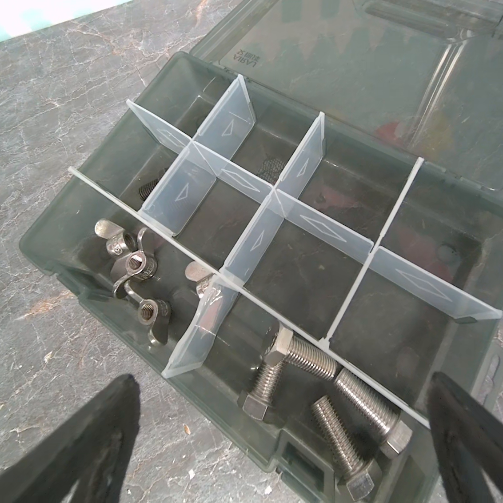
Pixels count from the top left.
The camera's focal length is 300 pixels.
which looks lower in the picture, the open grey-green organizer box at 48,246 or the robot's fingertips The robot's fingertips.
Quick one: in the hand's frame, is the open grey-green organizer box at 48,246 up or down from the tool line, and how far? Down by 3.2 cm.
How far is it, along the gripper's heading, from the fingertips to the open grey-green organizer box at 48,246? 14.3 cm.
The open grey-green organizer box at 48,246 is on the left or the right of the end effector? Left.
